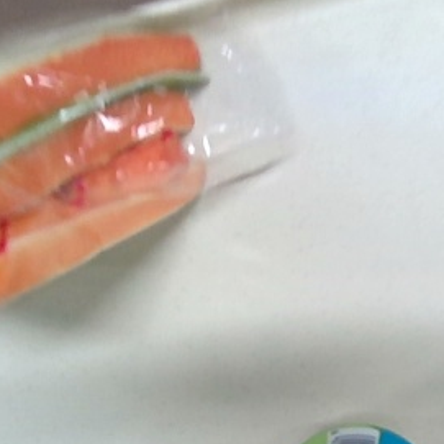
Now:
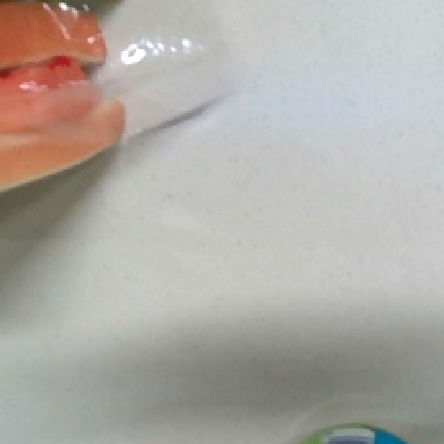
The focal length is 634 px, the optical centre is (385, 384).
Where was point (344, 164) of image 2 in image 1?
[378, 212]
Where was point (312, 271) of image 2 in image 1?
[350, 294]
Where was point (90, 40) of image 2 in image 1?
[183, 113]
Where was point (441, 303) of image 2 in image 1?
out of view
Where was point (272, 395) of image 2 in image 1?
[315, 393]
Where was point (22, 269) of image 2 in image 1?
[115, 290]
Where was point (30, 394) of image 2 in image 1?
[116, 391]
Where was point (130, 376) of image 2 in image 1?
[199, 377]
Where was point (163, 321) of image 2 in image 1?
[228, 333]
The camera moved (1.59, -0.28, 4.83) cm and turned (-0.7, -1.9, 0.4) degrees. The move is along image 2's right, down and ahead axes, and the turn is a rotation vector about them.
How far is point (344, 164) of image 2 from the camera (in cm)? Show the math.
In image 1: (378, 212)
Lens distortion: small
Without the rotation = (378, 212) rotated by (0.7, 1.9, -0.4) degrees = (398, 204)
Parallax in x = 398 - 344 = 54 px
Pixels from centre = 398 - 385 = 13 px
Depth = (focal length * move right - pixels from centre * move ahead) / parallax = (634 * 1.59 - 13 * 4.83) / 54 = (1008.06 - 62.79) / 54 = 945.27 / 54 = 17.5 cm
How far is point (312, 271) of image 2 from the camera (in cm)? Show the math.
In image 1: (350, 294)
Lens distortion: small
Without the rotation = (350, 294) rotated by (0.7, 1.9, -0.4) degrees = (370, 286)
Parallax in x = 370 - 312 = 58 px
Pixels from centre = 370 - 385 = -15 px
Depth = (focal length * move right - pixels from centre * move ahead) / parallax = (634 * 1.59 - (-15) * 4.83) / 58 = (1008.06 - (-72.45)) / 58 = 1080.51 / 58 = 18.6 cm
